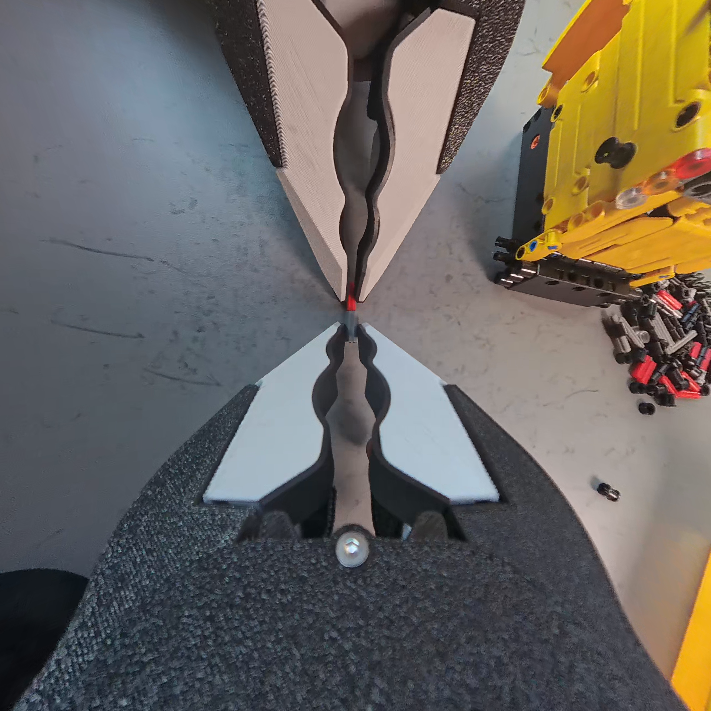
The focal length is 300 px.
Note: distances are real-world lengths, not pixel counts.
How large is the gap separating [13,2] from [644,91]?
10.67 inches

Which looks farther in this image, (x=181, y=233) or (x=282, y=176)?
(x=181, y=233)

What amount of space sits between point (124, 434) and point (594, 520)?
252mm

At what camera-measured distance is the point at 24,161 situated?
0.447 ft

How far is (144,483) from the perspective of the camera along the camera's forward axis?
0.134m

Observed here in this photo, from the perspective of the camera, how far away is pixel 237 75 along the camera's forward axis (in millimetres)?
90

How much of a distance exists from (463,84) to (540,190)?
0.086 m

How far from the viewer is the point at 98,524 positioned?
5.10 inches

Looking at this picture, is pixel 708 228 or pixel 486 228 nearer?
pixel 708 228

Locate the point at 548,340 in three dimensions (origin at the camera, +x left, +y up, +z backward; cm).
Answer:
(-11.4, 0.9, -17.7)

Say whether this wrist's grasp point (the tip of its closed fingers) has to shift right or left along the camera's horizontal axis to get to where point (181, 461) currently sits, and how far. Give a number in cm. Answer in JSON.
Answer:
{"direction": "left", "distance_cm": 4.1}

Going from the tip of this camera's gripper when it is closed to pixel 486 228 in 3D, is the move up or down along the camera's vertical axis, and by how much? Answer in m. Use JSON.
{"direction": "up", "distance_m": 0.060}

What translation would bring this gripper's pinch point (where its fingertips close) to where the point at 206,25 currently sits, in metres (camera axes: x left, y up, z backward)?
(0.078, 0.159, -0.004)

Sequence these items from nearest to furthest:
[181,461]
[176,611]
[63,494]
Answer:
[176,611] → [181,461] → [63,494]

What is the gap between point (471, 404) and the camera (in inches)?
3.46

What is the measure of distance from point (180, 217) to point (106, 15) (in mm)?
107

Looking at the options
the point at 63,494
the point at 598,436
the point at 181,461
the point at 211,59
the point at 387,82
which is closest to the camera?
the point at 181,461

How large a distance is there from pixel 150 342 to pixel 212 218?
6.8 cm

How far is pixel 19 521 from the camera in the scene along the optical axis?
0.125m

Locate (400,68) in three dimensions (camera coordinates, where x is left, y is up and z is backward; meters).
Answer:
(-0.014, 0.090, -0.094)

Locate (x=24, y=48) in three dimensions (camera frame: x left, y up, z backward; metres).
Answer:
(0.155, 0.144, -0.140)

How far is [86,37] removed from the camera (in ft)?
0.477

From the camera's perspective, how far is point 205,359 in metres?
0.143

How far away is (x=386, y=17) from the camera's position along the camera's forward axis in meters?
0.102

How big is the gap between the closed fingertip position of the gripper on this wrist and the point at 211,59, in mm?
159

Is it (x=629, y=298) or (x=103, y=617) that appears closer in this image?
(x=103, y=617)

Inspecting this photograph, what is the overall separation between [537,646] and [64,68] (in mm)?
262
